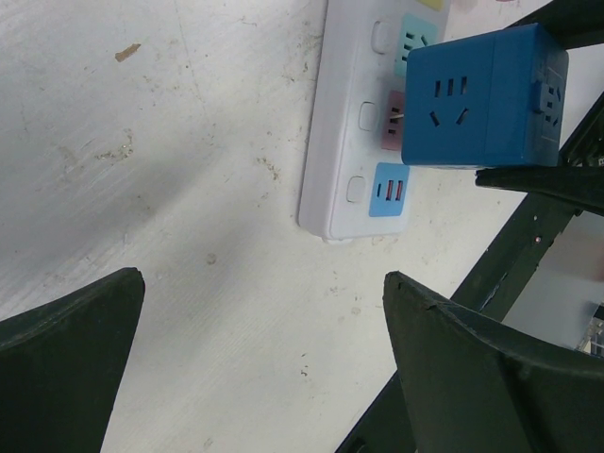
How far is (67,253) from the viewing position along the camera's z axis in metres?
0.174

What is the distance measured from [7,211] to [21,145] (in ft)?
0.089

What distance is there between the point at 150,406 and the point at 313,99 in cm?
20.0

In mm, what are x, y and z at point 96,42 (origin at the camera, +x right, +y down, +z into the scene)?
(-84, -75, 161)

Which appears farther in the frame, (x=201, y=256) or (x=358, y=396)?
(x=358, y=396)

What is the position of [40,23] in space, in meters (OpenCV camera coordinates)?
(-0.099, -0.077, 0.147)

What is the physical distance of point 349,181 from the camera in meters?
0.237

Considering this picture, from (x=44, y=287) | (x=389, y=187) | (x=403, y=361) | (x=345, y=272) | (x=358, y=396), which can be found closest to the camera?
(x=403, y=361)

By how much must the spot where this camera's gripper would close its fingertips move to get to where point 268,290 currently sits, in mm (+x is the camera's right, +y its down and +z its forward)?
(-7, 22, 110)

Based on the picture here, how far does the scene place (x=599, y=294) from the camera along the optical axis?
0.849m

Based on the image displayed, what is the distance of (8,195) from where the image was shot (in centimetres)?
15.4

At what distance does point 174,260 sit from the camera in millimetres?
209

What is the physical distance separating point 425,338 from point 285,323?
17.7 cm

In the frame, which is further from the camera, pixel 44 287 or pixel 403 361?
pixel 44 287

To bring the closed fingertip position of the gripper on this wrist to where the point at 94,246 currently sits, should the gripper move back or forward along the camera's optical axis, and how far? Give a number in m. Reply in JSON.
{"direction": "forward", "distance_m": 0.032}

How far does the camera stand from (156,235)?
0.654ft

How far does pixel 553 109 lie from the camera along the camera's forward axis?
0.203 meters

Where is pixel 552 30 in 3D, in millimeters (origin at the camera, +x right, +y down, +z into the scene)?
(114, -89, 193)

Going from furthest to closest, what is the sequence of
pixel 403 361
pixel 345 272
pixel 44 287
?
pixel 345 272 > pixel 44 287 > pixel 403 361

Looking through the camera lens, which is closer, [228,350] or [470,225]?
[228,350]

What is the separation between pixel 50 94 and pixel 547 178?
0.706 feet

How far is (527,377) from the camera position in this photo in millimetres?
66

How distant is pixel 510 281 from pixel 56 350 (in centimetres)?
52.5

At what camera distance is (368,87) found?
22.8 cm

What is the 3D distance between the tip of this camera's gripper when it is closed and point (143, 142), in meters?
0.089

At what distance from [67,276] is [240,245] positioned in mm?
92

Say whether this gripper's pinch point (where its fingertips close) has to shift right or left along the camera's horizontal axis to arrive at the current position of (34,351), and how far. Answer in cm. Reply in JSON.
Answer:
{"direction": "left", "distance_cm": 4.0}
